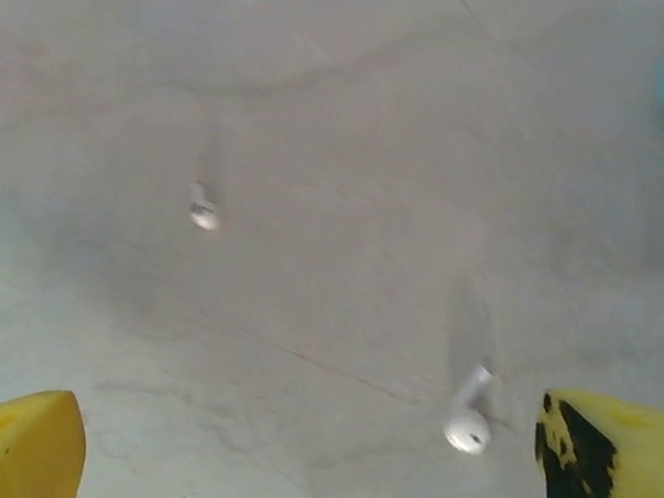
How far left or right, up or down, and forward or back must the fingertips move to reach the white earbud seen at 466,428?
6.1 cm to the right, 10.1 cm down and 9.1 cm forward
